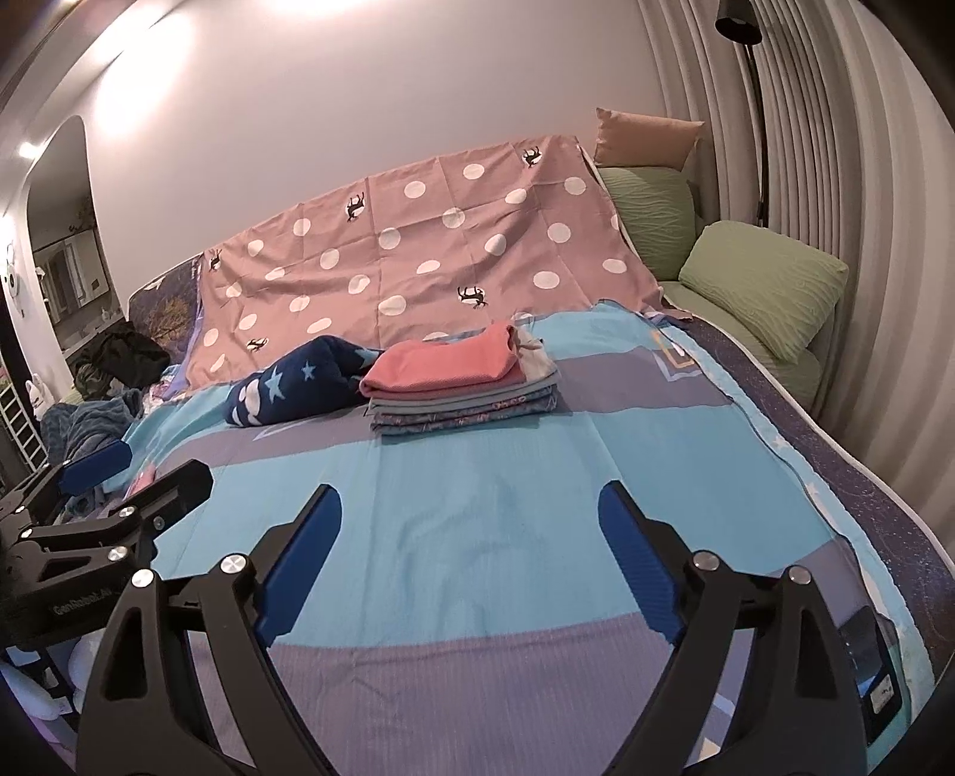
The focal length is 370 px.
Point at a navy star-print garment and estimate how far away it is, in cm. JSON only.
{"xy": [313, 381], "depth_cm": 48.9}
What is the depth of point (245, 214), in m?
1.093
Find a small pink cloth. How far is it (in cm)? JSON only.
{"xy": [409, 368], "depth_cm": 45.4}
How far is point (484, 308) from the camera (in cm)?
87.2
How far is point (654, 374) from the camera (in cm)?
50.5
